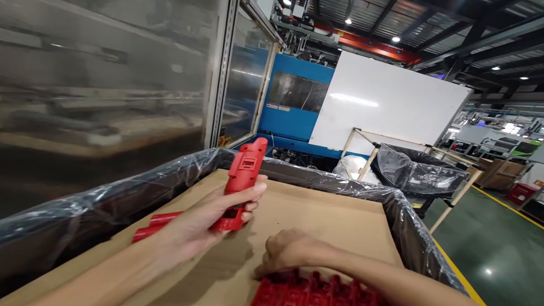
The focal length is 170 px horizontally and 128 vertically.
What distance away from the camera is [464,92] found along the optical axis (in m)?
0.984

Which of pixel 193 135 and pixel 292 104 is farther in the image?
pixel 292 104

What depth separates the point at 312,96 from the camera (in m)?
1.524

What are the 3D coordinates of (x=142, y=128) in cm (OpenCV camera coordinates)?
(-42.9, -12.2, 81.9)

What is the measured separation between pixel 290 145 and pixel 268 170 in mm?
1165

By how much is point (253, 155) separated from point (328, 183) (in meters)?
0.343

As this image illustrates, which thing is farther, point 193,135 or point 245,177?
point 193,135

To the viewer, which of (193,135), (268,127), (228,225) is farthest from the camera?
(268,127)

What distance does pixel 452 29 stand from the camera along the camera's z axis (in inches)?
182.29

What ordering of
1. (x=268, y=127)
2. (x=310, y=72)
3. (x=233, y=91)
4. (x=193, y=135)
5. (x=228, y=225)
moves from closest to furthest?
(x=228, y=225)
(x=193, y=135)
(x=310, y=72)
(x=233, y=91)
(x=268, y=127)

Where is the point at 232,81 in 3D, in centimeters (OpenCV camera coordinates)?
(-31.5, -81.5, 164.7)

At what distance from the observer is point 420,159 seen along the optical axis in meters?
1.380

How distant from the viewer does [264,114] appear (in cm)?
166.3

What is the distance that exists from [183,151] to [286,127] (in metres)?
0.963

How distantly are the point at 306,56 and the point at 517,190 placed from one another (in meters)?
6.665

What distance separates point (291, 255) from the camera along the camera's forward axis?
10.18 inches

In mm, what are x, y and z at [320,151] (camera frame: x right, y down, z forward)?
(460, -18, 1658)

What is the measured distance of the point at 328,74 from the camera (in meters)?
1.309

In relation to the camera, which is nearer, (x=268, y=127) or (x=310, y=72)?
(x=310, y=72)

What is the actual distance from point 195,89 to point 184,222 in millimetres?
1244

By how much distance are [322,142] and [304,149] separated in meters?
0.198

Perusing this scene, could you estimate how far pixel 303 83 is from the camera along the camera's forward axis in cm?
154.4

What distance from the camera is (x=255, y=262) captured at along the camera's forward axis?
1.134 feet
